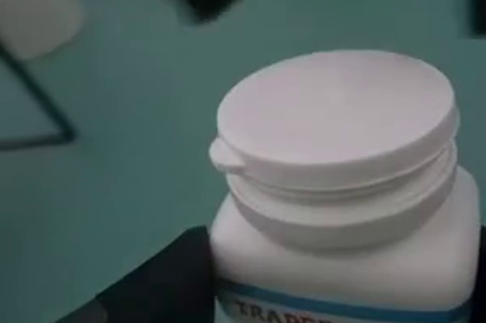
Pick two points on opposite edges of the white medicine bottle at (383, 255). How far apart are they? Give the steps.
Actual span ≈ 4.4 cm
Endpoints: (213, 255), (480, 255)
Apparent span = 480 - 213 = 267 px
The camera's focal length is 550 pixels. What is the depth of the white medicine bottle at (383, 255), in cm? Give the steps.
Depth = focal length × actual span / apparent span = 550 × 4.4 / 267 = 9.1 cm
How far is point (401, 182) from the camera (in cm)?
8.2
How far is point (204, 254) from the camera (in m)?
0.094
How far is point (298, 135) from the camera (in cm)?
8.5
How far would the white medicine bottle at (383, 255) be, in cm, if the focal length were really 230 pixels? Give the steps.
Depth = focal length × actual span / apparent span = 230 × 4.4 / 267 = 3.8 cm
